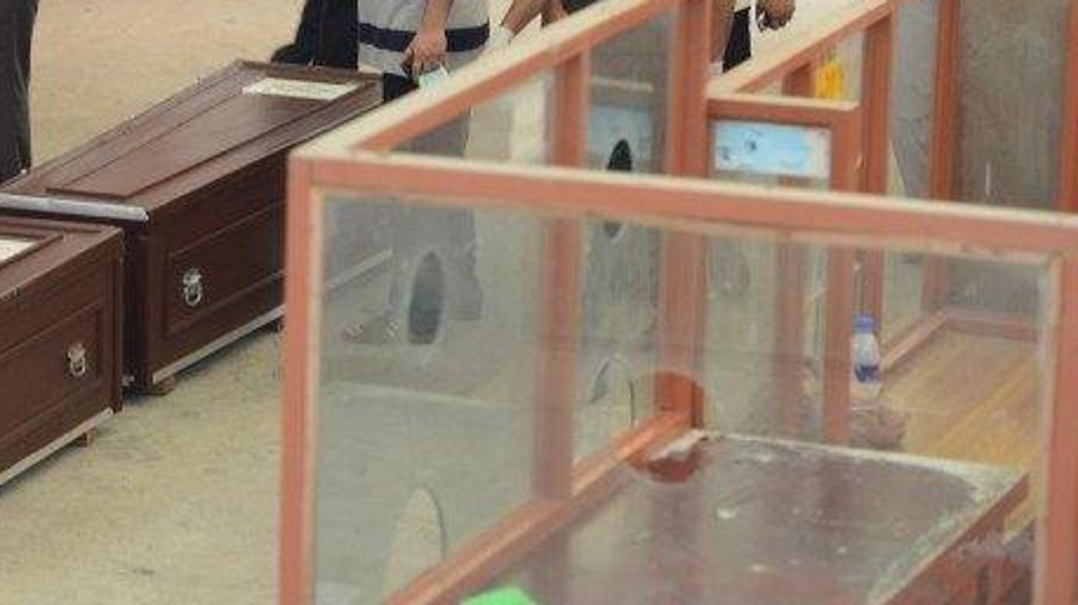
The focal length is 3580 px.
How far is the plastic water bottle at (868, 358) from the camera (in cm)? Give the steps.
Edges: (864, 312), (866, 403)
Physical size: about 18.6 cm
Size in pixels = sqrt((866 - 864)^2 + (403 - 312)^2) = 91 px
Depth = focal length * physical size / size in pixels = 3580 * 18.6 / 91 = 731.7 cm
